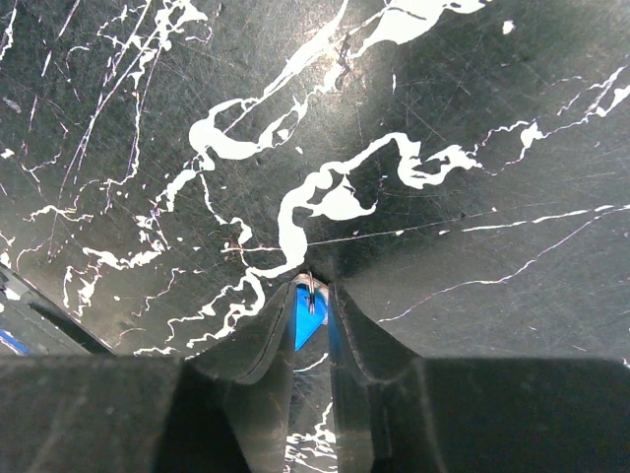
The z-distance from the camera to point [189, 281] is 0.184m.
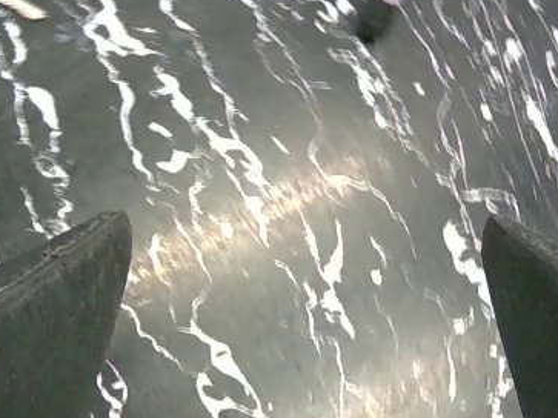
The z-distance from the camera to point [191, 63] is 0.356m.
